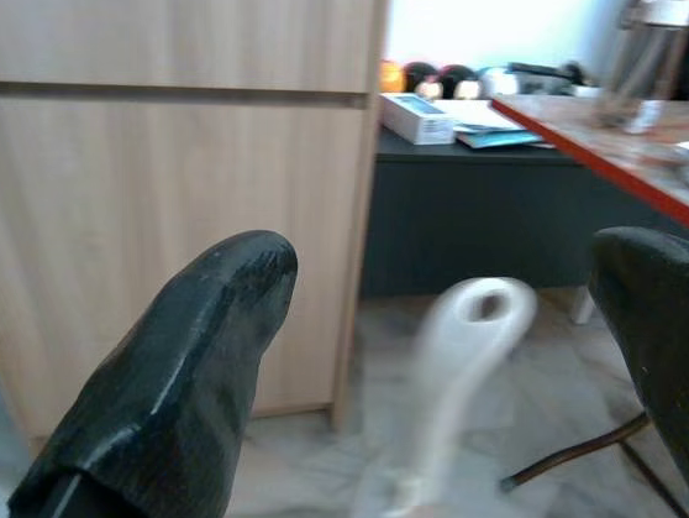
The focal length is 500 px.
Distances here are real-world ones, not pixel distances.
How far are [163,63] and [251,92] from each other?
0.109 meters

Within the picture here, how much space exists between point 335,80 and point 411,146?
338mm

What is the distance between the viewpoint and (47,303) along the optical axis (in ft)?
2.421

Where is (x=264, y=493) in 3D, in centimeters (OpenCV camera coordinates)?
(-14.2, 41.9, 90.5)

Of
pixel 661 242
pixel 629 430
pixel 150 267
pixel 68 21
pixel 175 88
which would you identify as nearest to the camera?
pixel 661 242

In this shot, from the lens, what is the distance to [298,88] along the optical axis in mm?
647

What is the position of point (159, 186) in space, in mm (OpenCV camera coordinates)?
(-250, -99, 678)

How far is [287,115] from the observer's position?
0.664m

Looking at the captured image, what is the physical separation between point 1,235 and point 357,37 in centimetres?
53.6

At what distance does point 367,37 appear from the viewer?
631 millimetres

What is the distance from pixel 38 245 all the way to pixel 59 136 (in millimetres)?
163

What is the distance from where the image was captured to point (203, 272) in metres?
0.076

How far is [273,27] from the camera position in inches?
23.60

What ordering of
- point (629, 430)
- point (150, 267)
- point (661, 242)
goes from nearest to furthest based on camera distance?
point (661, 242)
point (150, 267)
point (629, 430)

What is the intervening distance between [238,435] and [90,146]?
65.4cm

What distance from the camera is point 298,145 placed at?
69.0cm

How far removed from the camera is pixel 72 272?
720 mm

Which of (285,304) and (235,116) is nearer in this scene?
(285,304)

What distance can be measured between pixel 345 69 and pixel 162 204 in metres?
0.310

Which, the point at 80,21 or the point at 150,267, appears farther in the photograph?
the point at 150,267

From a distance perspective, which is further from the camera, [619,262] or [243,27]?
[243,27]

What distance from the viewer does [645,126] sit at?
2.268 feet

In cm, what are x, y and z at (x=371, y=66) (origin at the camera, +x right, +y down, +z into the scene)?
(3.5, -25.5, 65.2)
